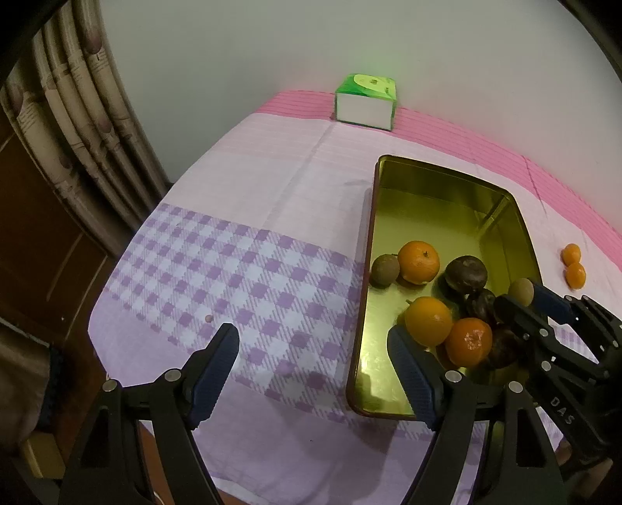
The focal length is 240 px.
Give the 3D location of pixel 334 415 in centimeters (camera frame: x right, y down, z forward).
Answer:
(1.6, 11.3, 15.0)

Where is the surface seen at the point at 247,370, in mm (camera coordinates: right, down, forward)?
(-50, 85, 168)

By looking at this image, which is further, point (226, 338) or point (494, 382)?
point (494, 382)

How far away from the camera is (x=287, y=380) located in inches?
6.47

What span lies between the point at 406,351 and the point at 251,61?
604 mm

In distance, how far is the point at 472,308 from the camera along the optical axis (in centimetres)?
16.8

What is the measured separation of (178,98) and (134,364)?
73.1 cm

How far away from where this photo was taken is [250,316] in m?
0.19

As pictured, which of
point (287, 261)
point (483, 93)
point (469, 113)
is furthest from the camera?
point (469, 113)

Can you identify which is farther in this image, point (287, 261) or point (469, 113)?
point (469, 113)

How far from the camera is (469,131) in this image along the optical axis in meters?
0.35

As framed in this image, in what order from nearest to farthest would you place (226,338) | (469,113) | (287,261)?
(226,338) < (287,261) < (469,113)

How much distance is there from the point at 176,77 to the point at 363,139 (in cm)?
59.5

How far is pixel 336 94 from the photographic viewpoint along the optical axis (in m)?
0.31

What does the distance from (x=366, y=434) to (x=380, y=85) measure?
0.47 m

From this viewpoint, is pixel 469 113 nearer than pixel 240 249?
No

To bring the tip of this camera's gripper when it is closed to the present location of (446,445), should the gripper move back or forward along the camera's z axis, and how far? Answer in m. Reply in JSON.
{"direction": "back", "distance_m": 0.089}

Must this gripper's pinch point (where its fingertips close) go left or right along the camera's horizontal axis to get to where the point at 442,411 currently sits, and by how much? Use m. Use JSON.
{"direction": "right", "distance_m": 0.043}

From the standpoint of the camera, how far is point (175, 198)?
266 millimetres

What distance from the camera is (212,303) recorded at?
0.20 m

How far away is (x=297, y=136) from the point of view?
12.73 inches

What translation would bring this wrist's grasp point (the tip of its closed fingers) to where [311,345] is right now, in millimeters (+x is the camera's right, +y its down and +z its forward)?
(0, 29, 47)

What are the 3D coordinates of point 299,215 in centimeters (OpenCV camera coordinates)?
(-1.3, -4.8, 24.0)

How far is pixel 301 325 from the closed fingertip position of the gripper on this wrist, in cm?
5.8

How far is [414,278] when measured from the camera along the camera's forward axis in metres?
0.18

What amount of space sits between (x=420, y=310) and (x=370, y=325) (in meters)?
0.04

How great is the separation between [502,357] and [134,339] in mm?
334
